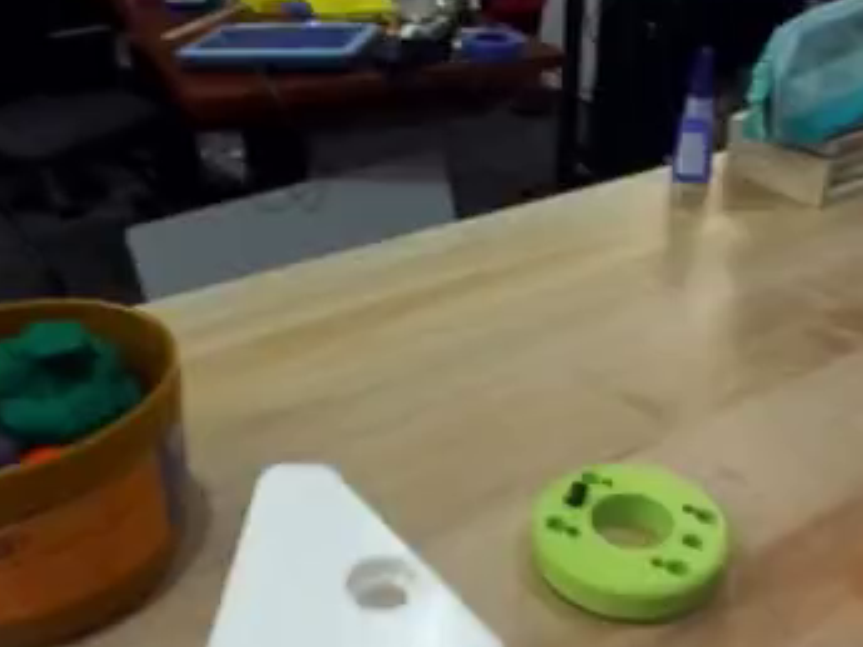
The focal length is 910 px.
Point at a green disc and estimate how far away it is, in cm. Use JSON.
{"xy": [628, 525], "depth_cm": 44.1}
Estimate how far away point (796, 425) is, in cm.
51.8
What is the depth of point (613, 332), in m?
0.606
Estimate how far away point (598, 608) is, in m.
0.393
